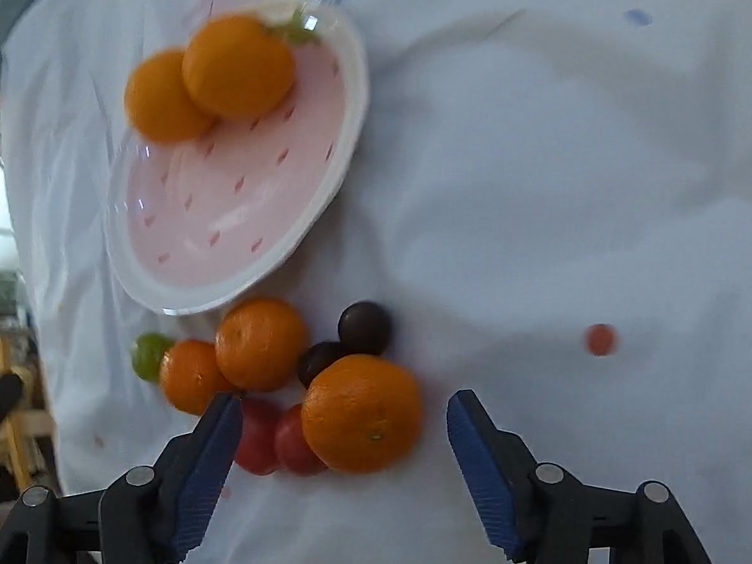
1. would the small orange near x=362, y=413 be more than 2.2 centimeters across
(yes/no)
yes
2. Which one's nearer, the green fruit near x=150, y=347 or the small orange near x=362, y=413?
The closer one is the small orange.
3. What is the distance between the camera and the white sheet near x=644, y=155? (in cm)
About 10.1 centimeters.
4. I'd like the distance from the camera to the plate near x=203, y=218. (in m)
0.220 meters.
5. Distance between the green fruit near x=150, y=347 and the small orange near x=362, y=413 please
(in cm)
Looks like 14.4 centimeters.
